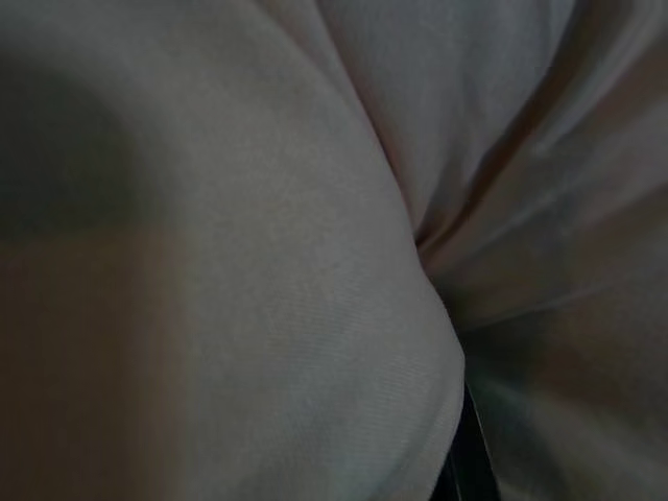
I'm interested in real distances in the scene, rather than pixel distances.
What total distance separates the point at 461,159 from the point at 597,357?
1.86 inches

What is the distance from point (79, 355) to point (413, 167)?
0.056m

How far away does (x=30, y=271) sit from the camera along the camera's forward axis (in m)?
0.048

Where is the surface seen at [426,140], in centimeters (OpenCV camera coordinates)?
(1.5, -1.9, 7.3)

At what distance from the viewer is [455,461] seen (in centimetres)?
7.5

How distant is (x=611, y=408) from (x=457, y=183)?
53 mm

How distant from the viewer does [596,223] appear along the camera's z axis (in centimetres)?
8.4

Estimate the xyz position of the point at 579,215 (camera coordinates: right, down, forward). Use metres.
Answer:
(0.047, -0.007, 0.084)

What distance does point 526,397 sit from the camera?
3.54 inches

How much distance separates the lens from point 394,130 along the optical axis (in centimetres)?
7.1

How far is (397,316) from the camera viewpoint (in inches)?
2.55

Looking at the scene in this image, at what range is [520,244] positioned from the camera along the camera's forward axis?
87 mm

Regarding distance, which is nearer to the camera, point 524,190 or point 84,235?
point 84,235

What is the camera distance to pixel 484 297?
9.1 centimetres

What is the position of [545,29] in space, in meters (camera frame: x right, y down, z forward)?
(0.034, -0.036, 0.070)

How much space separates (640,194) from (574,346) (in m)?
0.031

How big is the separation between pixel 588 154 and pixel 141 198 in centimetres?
7.7

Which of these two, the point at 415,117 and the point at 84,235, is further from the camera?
the point at 415,117

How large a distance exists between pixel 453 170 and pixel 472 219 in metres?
0.012

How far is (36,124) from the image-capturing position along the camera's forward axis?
4.7 centimetres
